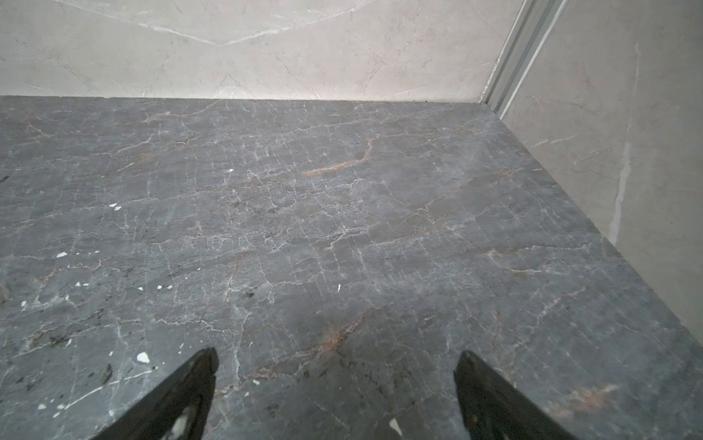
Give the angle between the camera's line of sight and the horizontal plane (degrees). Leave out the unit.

49

